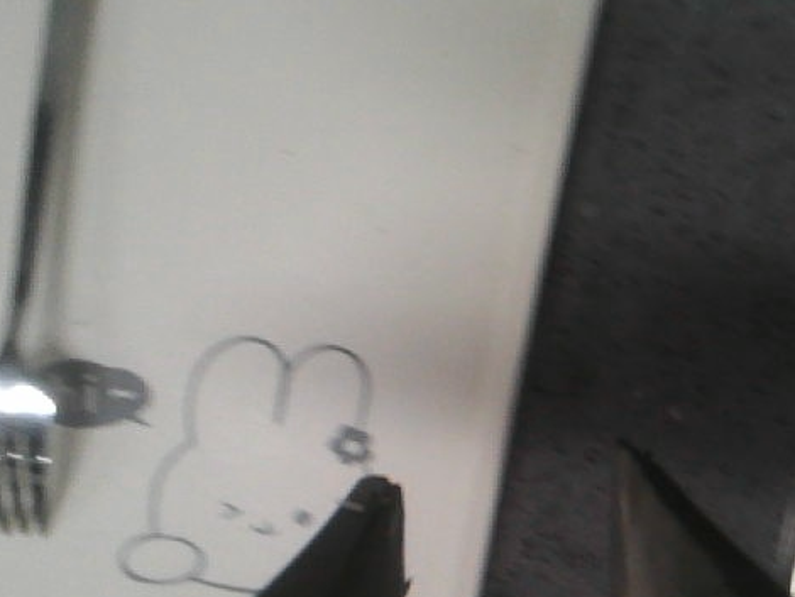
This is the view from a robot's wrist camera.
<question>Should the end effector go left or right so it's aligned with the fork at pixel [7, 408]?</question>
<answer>That's left.</answer>
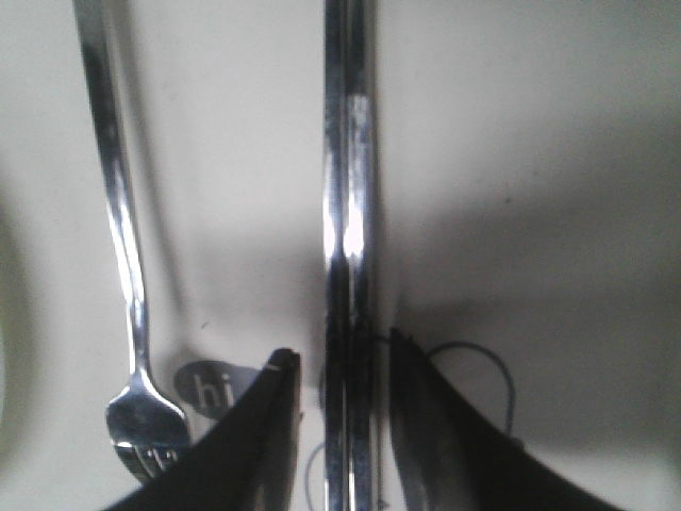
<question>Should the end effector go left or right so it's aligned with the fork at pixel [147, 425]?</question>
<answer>That's left.</answer>
